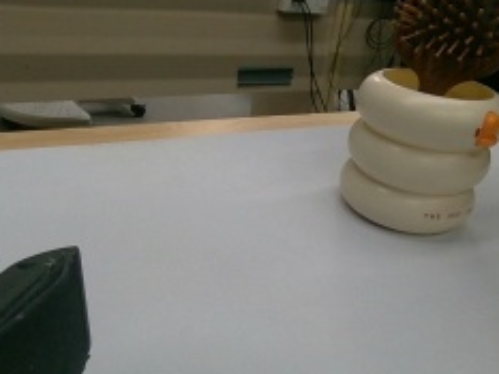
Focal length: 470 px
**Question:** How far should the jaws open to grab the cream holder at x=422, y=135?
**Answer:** 0.094m

